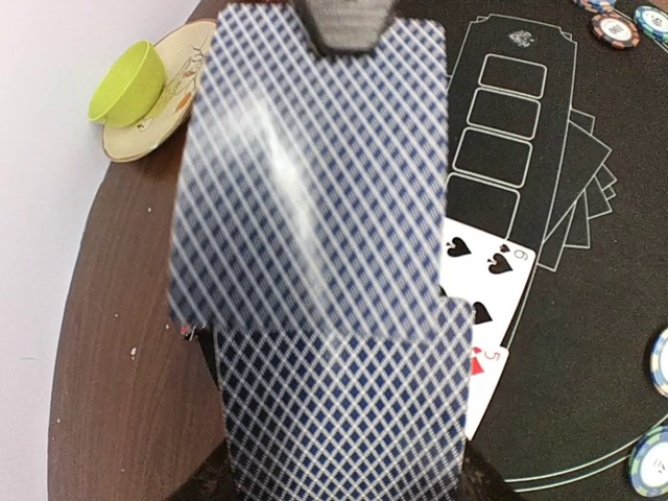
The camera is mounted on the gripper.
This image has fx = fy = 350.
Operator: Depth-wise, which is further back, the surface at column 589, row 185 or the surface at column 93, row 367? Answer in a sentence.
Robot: Of the surface at column 589, row 185 and the surface at column 93, row 367, the one with the larger depth is the surface at column 93, row 367.
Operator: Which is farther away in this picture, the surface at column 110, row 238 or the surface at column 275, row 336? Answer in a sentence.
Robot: Out of the surface at column 110, row 238 and the surface at column 275, row 336, the one further from the camera is the surface at column 110, row 238.
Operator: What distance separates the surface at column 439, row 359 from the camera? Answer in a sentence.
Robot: Along the camera's viewing axis, the surface at column 439, row 359 is 2.8 inches out.
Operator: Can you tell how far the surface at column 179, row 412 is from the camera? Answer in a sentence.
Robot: From the viewpoint of this photo, the surface at column 179, row 412 is 9.7 inches away.
